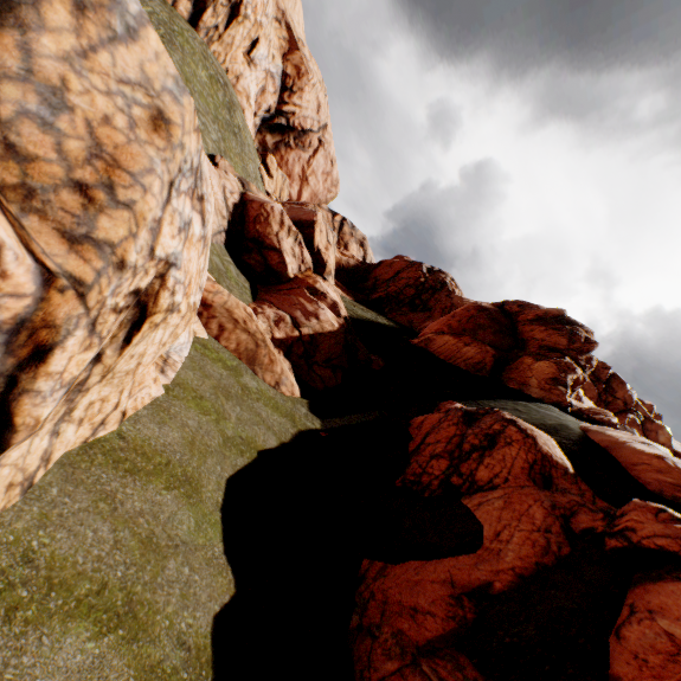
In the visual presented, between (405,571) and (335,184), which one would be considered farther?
(335,184)

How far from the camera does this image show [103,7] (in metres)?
4.93

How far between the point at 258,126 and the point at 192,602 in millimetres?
66067

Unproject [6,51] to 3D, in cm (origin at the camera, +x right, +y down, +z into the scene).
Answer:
(-379, -327, 415)

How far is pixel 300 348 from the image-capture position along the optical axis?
20.6 meters

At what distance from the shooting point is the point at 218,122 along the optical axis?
3318 centimetres

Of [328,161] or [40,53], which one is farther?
[328,161]

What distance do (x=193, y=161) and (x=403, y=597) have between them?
1109 centimetres

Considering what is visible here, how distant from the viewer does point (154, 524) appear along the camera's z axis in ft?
25.4

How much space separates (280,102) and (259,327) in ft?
186

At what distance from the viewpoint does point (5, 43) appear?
4.13 m

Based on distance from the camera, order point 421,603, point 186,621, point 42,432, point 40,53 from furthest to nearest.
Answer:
point 421,603 > point 186,621 > point 42,432 > point 40,53

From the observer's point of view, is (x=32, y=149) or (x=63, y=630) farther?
(x=63, y=630)

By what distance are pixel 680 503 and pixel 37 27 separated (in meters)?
18.6

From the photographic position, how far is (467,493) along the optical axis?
1282cm

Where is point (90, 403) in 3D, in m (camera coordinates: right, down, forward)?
(-4.74, 1.19, 6.99)

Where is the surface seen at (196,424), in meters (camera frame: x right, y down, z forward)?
(-4.19, 2.43, 10.78)

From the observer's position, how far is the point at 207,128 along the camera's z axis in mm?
29666

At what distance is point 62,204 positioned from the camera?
462 centimetres

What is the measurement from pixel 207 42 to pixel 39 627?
5234 centimetres

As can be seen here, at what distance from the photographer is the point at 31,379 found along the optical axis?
467 cm

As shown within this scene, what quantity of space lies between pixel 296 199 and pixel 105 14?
236ft

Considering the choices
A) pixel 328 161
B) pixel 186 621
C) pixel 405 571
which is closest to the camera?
pixel 186 621
